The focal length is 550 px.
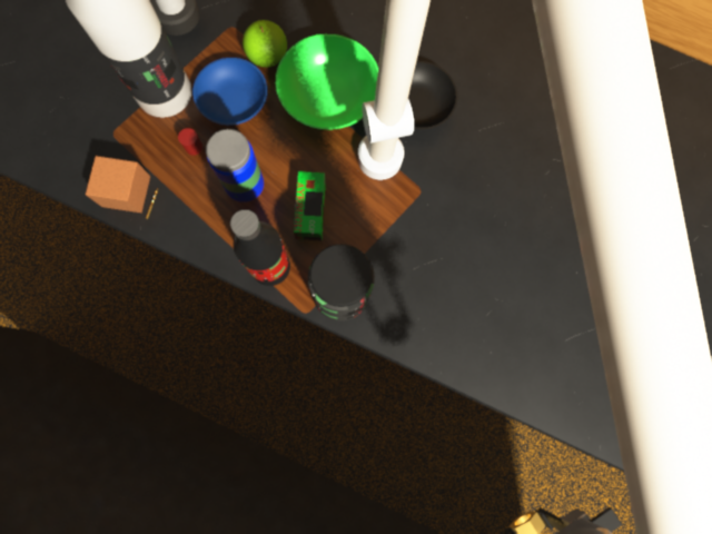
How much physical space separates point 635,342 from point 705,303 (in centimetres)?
74.6

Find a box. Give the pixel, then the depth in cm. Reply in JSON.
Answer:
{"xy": [118, 184], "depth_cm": 77.9}

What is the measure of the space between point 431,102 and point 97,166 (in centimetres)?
51.6

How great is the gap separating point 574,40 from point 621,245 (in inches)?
3.26

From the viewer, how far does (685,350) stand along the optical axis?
21.1 cm

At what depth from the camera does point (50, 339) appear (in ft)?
5.37

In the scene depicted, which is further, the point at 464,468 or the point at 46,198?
the point at 46,198

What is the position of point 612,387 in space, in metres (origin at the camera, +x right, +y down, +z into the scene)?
(0.109, 0.051, 0.231)

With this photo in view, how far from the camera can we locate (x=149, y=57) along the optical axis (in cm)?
72.3

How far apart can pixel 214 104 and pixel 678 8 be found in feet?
2.48

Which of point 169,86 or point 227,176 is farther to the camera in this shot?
point 169,86

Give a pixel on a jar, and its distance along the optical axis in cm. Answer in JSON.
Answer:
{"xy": [235, 165], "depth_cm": 70.9}

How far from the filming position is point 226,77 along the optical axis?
87.4cm

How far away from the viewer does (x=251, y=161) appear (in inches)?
28.90

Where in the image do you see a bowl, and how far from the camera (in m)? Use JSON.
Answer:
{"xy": [326, 81], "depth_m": 0.881}

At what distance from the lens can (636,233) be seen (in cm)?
21.2

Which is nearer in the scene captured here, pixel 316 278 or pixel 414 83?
pixel 316 278

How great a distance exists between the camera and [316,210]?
2.620 ft

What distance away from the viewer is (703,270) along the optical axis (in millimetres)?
841

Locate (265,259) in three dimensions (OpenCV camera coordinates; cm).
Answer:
(-11.1, -0.9, 67.0)
